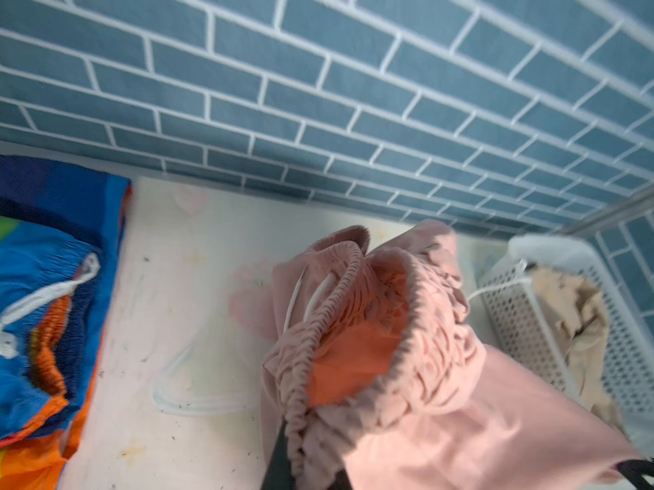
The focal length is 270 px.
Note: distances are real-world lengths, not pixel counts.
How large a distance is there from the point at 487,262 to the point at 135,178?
686 millimetres

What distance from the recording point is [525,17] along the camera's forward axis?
0.32 meters

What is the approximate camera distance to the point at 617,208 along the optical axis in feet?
2.12

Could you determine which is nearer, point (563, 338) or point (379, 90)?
point (379, 90)

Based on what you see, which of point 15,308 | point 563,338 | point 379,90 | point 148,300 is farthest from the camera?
point 563,338

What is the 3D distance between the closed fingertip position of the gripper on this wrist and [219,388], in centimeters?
28.0

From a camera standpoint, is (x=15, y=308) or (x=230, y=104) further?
(x=230, y=104)

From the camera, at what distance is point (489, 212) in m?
0.63

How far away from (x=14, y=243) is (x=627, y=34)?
26.47 inches

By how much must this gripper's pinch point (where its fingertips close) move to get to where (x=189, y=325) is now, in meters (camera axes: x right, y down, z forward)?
(-0.168, 0.039, 0.242)

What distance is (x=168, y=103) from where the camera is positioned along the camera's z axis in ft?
1.13

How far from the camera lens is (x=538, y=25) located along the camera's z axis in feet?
1.07

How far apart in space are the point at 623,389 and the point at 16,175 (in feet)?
3.30

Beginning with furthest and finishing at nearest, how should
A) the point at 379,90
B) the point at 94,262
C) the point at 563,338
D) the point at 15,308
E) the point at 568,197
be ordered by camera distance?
the point at 568,197 → the point at 563,338 → the point at 379,90 → the point at 94,262 → the point at 15,308

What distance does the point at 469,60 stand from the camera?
1.135 ft

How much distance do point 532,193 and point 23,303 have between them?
78.9cm

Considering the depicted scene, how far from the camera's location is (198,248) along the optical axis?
0.38 meters

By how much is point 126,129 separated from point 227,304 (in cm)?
26.6

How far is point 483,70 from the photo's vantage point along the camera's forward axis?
360mm

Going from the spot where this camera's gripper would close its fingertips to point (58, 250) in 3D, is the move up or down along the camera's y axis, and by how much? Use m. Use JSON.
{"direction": "up", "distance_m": 0.053}

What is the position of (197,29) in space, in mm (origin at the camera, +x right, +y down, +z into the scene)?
(-134, -204, 284)

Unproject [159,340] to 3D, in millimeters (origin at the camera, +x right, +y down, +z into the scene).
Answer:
(-205, 109, 311)

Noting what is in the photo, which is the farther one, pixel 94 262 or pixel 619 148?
pixel 619 148

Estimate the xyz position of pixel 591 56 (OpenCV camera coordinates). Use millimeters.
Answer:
(300, -201, 361)

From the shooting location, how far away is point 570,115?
1.422 ft

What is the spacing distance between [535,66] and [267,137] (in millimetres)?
338

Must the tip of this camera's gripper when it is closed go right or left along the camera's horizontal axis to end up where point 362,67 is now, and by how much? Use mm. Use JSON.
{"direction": "right", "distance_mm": 48}
